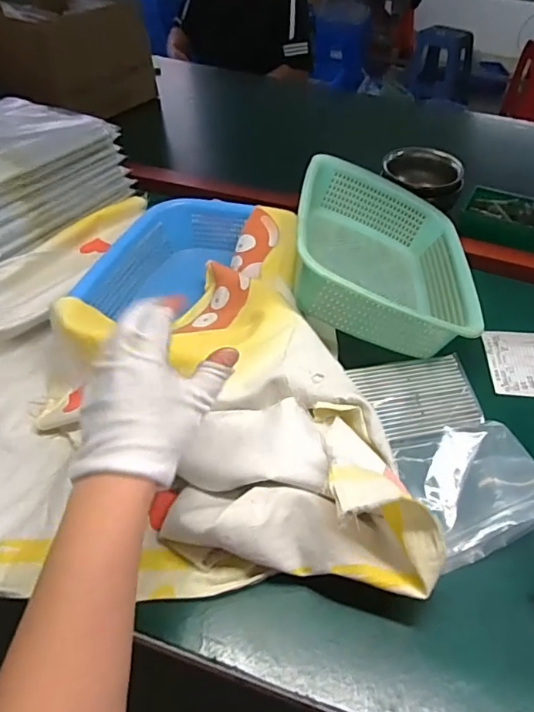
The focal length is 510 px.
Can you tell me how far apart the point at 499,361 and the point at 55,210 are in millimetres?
605

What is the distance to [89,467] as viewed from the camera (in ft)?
1.174

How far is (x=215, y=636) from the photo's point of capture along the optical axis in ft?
1.318

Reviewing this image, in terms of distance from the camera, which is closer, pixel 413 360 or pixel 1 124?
pixel 413 360

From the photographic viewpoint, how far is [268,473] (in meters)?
0.417

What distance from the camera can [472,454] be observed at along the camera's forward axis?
0.444 metres

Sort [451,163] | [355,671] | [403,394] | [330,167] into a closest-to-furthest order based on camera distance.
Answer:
[355,671] < [403,394] < [330,167] < [451,163]

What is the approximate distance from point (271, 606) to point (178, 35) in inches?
84.88

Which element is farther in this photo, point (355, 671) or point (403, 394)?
point (403, 394)

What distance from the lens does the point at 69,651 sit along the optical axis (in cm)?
31.6

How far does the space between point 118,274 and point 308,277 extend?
25.2 centimetres

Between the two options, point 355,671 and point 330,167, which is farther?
point 330,167

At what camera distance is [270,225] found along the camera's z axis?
684 mm

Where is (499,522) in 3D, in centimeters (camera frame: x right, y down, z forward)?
(19.1, 13.2, 38.9)

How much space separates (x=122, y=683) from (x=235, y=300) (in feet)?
1.202

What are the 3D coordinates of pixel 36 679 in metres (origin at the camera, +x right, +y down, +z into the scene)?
(-0.115, 0.169, 0.306)

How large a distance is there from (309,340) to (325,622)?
24.5cm

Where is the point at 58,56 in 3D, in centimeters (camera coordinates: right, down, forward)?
(-33.5, -51.3, 94.4)

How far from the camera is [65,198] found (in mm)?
749

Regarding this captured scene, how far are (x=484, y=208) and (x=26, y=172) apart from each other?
61.9cm

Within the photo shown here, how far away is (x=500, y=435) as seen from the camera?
45.1 centimetres

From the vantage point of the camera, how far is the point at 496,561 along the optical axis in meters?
0.400

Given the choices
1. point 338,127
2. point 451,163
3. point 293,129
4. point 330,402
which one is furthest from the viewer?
point 338,127
